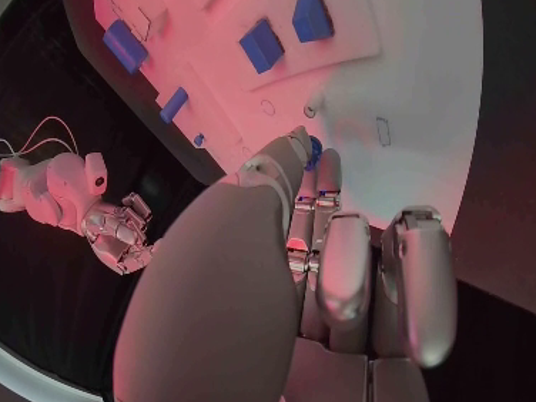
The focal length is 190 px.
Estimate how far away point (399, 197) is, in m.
0.145
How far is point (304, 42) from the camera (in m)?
0.077
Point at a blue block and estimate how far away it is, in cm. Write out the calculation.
Pixel: (261, 46)
Endpoints: (252, 30), (273, 64)
Apparent size = √((273 - 252)² + (64 - 30)²) = 40 px
Physical size ≈ 2.1 cm
Distance from the camera = focal length · physical size / apparent size = 190 · 2.1 / 40 = 10.0 cm
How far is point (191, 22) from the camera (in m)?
0.129
